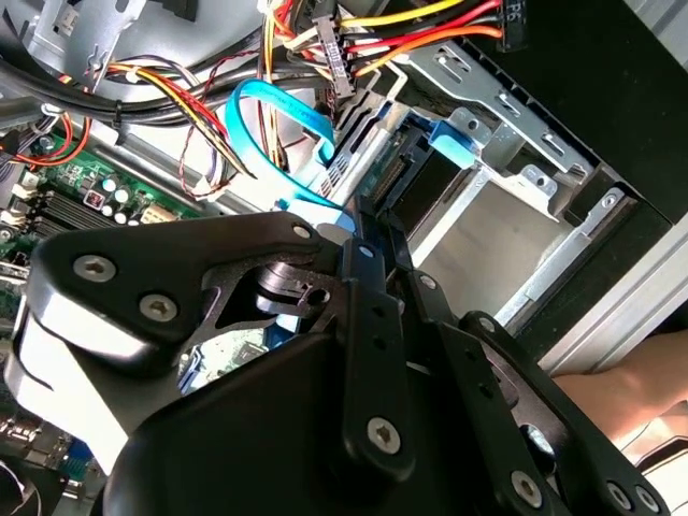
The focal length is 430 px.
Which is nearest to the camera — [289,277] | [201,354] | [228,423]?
[228,423]

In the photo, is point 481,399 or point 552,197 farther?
point 552,197

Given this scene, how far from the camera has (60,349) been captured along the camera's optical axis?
2.69 inches

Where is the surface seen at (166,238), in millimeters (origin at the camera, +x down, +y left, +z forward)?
(-4, 36, 86)

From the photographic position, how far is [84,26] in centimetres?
20.4

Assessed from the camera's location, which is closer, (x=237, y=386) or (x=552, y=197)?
(x=237, y=386)

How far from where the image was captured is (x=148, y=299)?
0.072m

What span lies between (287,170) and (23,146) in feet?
0.502

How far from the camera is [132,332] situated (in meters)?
0.066

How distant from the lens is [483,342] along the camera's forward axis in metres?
0.114

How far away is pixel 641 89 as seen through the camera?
132mm

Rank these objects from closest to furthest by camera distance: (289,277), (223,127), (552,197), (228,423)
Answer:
(228,423), (289,277), (552,197), (223,127)

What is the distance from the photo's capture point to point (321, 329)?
0.098m

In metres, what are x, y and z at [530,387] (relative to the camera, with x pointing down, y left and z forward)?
(0.032, -0.046, 0.104)

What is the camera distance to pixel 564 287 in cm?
16.0

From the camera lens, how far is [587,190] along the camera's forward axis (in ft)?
0.493

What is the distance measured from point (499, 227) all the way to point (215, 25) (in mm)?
208

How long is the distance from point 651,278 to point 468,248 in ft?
0.807

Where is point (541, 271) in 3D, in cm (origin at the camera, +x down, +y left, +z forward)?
(0.6, -7.7, 16.4)

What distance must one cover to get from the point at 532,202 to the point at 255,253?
12.6cm

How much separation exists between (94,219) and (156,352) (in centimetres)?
25.4

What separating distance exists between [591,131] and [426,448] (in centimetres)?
11.6

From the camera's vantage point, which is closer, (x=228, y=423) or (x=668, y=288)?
(x=228, y=423)
